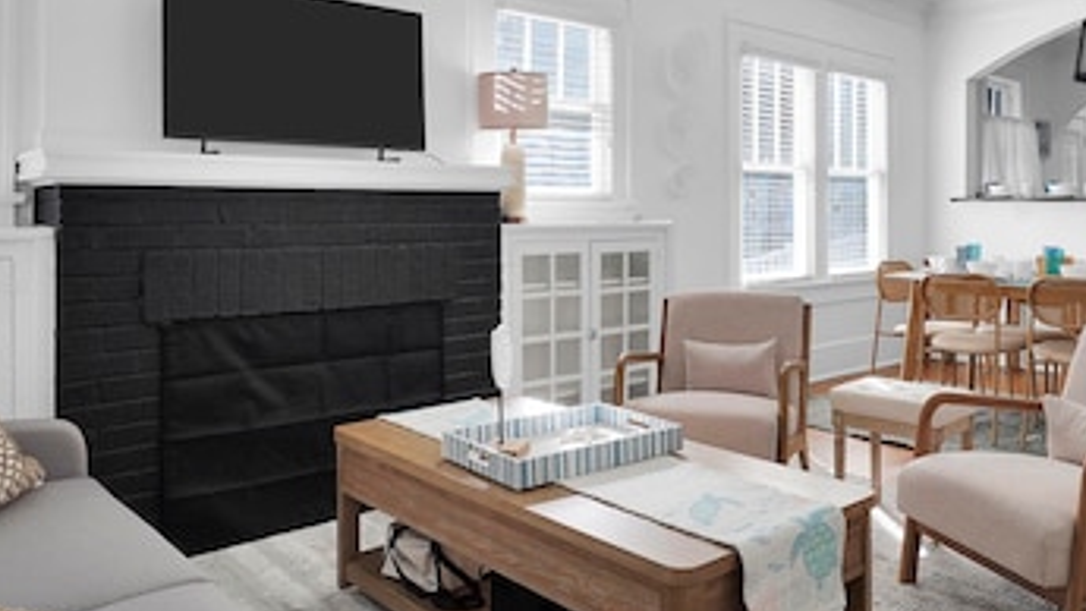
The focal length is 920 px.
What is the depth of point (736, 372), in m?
3.77
